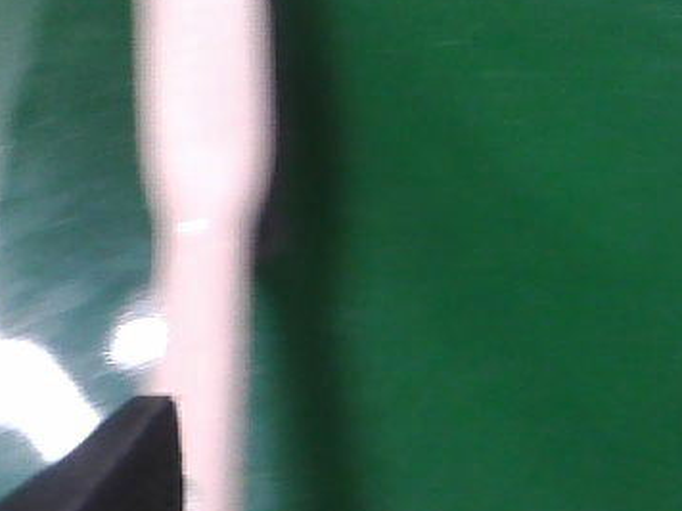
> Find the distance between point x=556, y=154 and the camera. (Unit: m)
0.356m or so.
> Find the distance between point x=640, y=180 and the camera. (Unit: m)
0.349m or so.
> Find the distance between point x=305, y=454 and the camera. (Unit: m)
0.323m or so.
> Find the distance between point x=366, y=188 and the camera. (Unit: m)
0.357m or so.
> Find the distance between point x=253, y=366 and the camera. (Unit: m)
0.335m or so.
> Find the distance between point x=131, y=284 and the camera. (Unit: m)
0.350m or so.
